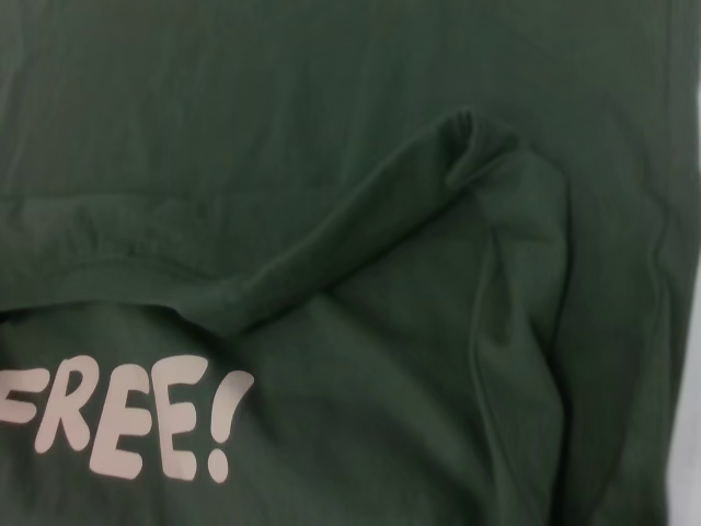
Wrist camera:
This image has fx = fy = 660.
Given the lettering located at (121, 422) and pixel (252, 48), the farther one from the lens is pixel (252, 48).
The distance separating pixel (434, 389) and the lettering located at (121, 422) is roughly 161 mm.
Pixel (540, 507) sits 240 mm from the camera.
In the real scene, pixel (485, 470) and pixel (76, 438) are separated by 208 mm, point to point.
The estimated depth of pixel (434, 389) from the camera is 271 mm.
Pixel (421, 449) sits 264 mm from the camera.
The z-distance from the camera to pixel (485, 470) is 252 mm.
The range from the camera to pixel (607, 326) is 256 mm.
